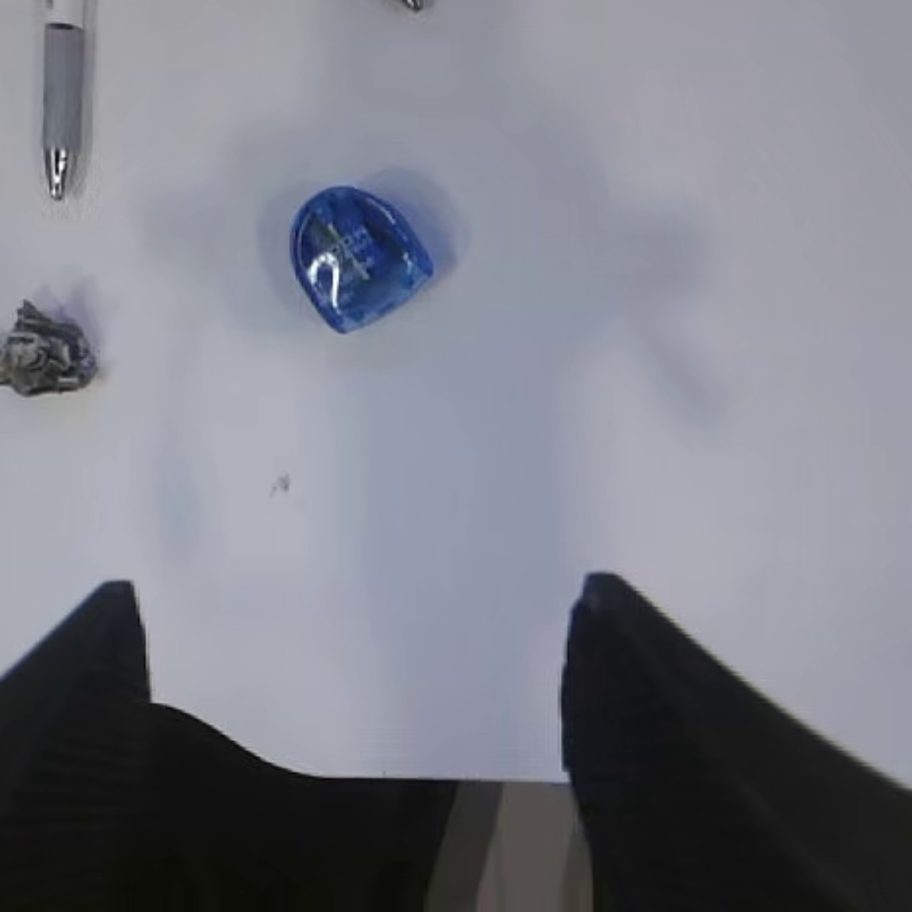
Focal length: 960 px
the blue pencil sharpener real width = 36 mm.
camera-to-blue pencil sharpener distance = 285 mm.
